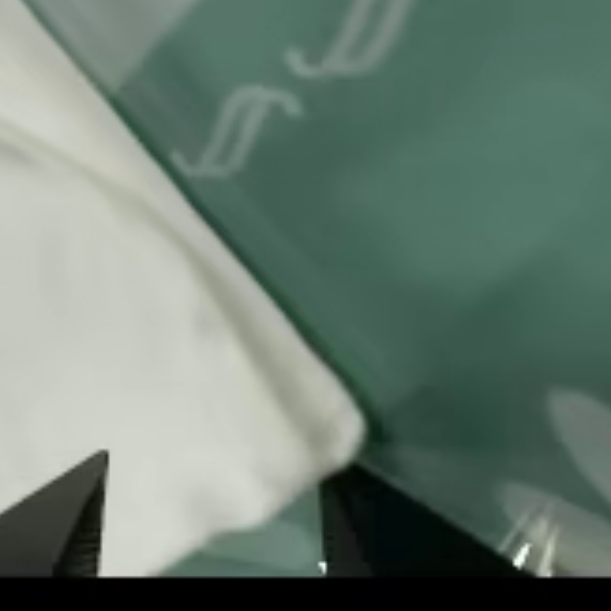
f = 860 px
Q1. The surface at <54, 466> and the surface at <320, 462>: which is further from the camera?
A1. The surface at <54, 466>.

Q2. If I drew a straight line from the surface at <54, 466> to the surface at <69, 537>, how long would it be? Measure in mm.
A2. 103 millimeters.

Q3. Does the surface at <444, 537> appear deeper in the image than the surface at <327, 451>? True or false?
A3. False.

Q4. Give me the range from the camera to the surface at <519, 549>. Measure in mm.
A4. 171 millimeters.

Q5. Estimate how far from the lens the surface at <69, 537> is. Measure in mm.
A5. 150 millimeters.

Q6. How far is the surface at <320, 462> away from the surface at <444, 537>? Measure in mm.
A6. 44 millimeters.

